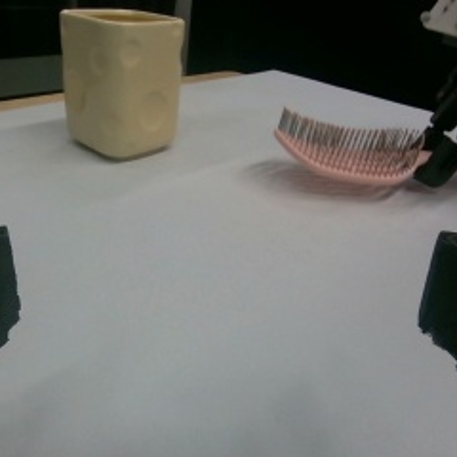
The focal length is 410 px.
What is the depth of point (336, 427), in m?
0.164
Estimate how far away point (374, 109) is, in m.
0.573
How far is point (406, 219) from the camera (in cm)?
31.5
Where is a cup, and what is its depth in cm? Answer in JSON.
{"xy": [120, 42], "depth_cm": 30.3}
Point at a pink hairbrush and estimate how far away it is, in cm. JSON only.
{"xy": [362, 157], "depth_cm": 33.4}
